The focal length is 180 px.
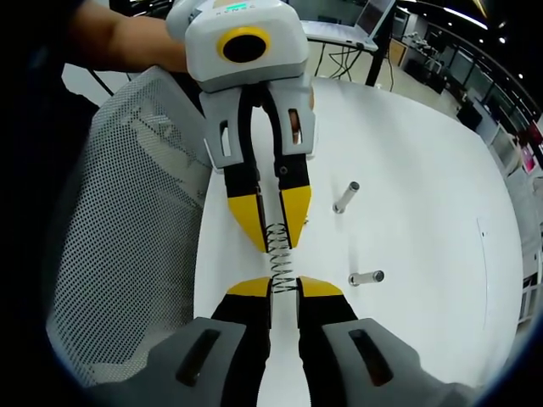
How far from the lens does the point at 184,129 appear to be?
0.236 metres

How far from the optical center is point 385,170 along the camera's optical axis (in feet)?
0.871

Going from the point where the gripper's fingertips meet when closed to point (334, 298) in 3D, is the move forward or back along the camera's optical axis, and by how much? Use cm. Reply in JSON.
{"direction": "back", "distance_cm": 4.8}

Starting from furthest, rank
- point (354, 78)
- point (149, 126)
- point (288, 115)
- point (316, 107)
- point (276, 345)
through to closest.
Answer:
point (354, 78)
point (316, 107)
point (149, 126)
point (276, 345)
point (288, 115)

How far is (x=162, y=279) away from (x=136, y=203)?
99 mm

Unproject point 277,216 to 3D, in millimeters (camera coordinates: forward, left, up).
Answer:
(224, 2, -19)

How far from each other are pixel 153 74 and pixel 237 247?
25.6 centimetres

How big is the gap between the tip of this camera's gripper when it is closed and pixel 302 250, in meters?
0.082

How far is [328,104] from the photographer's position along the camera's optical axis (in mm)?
347

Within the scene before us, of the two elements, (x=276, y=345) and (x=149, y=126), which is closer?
(x=276, y=345)

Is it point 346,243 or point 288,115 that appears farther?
point 346,243

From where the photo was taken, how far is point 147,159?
17.7 cm

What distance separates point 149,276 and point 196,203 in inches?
5.40

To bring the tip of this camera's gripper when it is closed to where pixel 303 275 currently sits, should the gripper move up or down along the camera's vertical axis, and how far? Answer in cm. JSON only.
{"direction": "down", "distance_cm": 2.1}

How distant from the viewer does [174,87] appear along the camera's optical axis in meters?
0.188

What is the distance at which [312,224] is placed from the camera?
0.719ft

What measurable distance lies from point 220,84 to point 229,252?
17.4 cm

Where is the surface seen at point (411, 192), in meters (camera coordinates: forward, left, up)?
(0.247, -0.226, 0.016)

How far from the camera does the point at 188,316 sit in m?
0.194

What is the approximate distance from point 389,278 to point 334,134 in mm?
252

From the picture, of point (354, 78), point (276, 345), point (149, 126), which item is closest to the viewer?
point (276, 345)

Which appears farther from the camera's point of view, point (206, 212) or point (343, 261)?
point (206, 212)

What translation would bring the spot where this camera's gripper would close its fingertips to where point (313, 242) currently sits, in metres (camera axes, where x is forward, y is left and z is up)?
(0.083, -0.038, 0.012)

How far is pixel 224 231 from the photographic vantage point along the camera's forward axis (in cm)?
21.3

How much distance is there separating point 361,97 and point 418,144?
19.0 centimetres

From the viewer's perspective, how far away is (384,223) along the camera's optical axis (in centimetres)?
22.1

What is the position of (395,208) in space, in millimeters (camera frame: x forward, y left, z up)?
(232, -178, -10)
